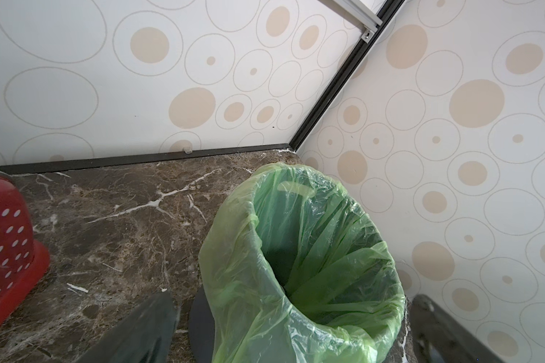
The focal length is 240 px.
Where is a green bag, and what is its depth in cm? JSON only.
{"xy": [302, 284], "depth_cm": 38.8}
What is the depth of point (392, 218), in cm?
74.2
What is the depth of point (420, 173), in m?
0.68
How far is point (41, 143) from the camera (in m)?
0.40
